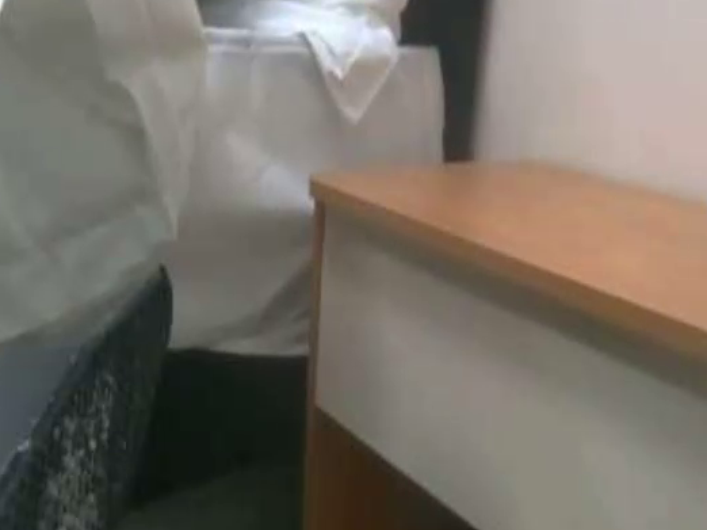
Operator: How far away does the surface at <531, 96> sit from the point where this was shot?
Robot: About 0.786 m.
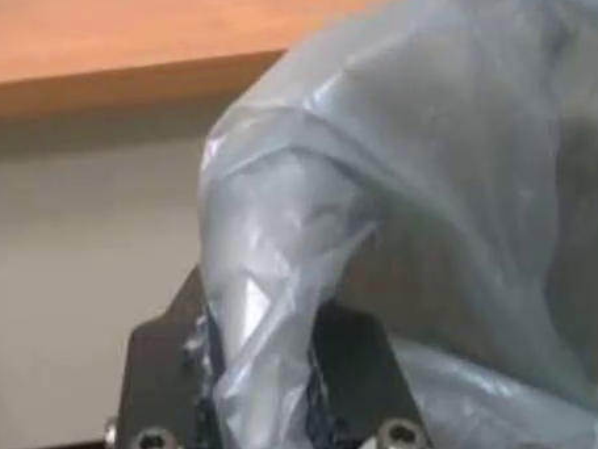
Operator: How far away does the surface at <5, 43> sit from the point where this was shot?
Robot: About 0.326 m.
